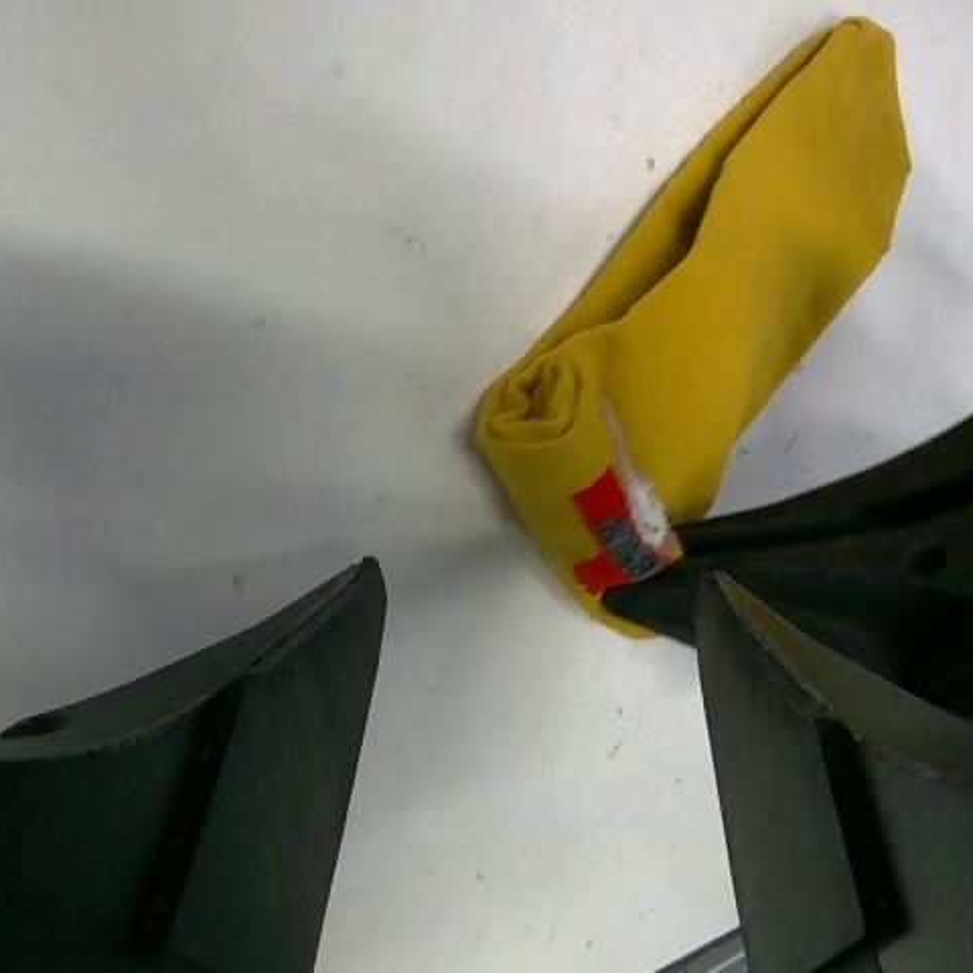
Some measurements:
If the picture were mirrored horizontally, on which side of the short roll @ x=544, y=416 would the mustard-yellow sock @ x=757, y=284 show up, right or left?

Left.

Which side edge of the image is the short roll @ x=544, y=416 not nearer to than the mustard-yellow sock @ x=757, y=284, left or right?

Right.

